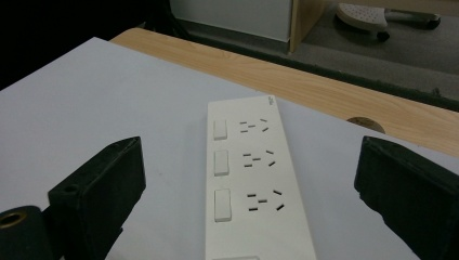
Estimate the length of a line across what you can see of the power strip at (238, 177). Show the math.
Real size ≈ 8.3 cm
Edge pixels: (207, 177), (296, 177)
Size in the image = 296 − 207 = 89 px
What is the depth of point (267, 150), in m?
0.239
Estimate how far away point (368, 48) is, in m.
1.428
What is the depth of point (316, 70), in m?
1.357
